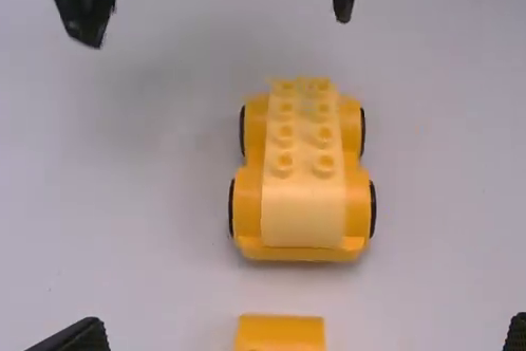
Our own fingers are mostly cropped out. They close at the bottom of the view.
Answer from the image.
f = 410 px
[INFO] claw alignment to the yellow car at [303, 180]: 1 mm left, then 6 mm up
[INFO] TCP to the yellow car at [303, 180] along tool axis: 73 mm
